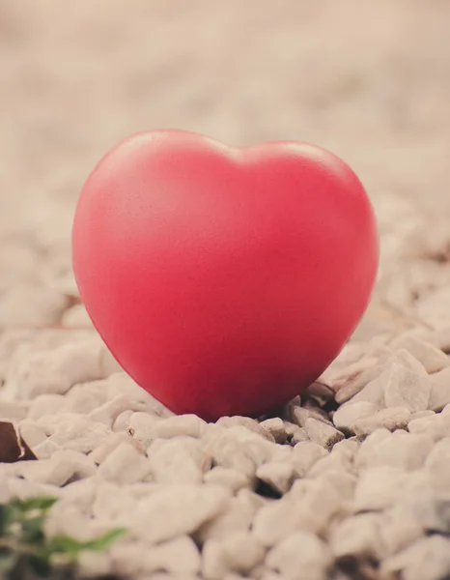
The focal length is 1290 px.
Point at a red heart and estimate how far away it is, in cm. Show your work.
Location: (223, 267)
Edges: (72, 238), (371, 290)
Span in pixels = √((371 − 72)² + (290 − 238)²) = 303 px
Real span ≈ 7.3 cm
Depth = focal length × real span ÷ span in pixels = 1290 × 7.3 ÷ 303 = 31.1 cm
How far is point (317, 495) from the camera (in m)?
0.262
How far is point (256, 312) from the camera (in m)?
0.308
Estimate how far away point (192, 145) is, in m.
0.315
